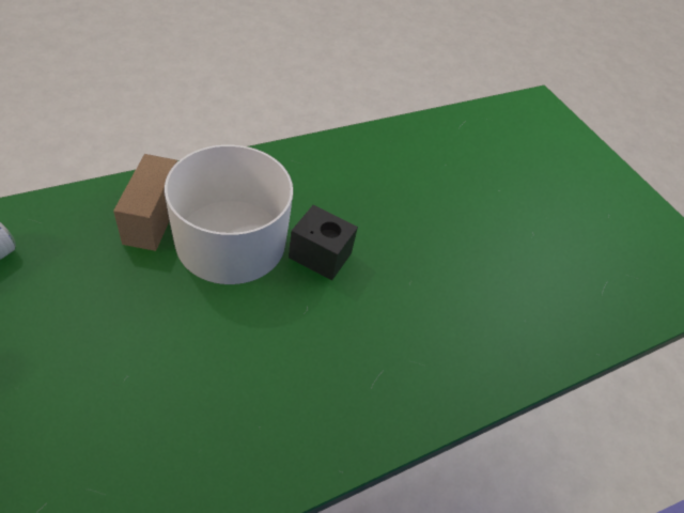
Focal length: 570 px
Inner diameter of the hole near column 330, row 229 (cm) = 2.9 cm
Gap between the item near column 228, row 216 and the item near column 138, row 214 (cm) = 1.4 cm
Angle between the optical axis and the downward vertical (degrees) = 39 degrees
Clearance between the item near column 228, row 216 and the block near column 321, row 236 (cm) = 0.7 cm
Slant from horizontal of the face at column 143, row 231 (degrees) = 90 degrees
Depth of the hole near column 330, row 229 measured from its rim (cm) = 1.7 cm
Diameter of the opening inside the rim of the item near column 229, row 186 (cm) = 15.6 cm
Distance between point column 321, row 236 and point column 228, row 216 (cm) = 16.1 cm
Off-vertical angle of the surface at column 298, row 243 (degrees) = 0 degrees
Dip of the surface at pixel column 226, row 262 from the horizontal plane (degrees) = 88 degrees
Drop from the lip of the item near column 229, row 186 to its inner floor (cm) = 10.4 cm
